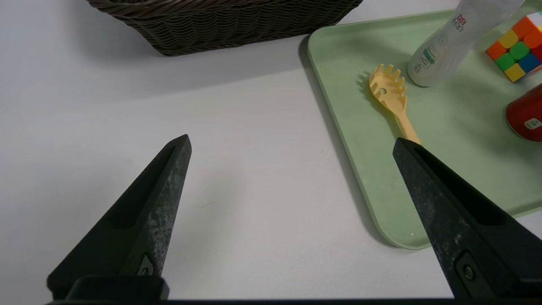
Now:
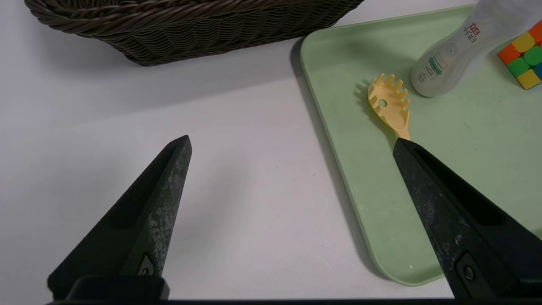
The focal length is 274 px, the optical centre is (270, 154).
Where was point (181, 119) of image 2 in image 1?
[201, 102]
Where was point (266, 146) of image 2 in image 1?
[277, 126]
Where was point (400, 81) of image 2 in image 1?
[398, 70]
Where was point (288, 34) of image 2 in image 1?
[296, 31]
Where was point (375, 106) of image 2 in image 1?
[375, 92]
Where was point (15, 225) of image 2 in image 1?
[51, 191]
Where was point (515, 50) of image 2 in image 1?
[501, 47]
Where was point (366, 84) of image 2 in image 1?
[368, 75]
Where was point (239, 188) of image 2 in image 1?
[253, 163]
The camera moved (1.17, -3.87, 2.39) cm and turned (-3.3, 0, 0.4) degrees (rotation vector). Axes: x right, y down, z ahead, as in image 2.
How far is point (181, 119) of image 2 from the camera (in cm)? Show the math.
In image 1: (201, 102)
Lens distortion: small
With the camera's turn undone = (201, 102) rotated by (3.3, 0, -0.4) degrees = (200, 86)
Disparity in y = 86 − 119 = -33 px
Pixels from centre = 86 − 154 = -68 px
Depth = (focal length × move down − pixels from centre × move ahead) / disparity = (274 × (-3.87) − (-68) × 2.39) / (-33) = (-1060.38 − (-162.52)) / (-33) = -897.86 / (-33) = 27.2 cm
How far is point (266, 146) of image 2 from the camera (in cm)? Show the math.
In image 1: (277, 126)
Lens distortion: small
With the camera's turn undone = (277, 126) rotated by (3.3, 0, -0.4) degrees = (277, 110)
Disparity in y = 110 − 146 = -36 px
Pixels from centre = 110 − 154 = -44 px
Depth = (focal length × move down − pixels from centre × move ahead) / disparity = (274 × (-3.87) − (-44) × 2.39) / (-36) = (-1060.38 − (-105.16)) / (-36) = -955.22 / (-36) = 26.5 cm
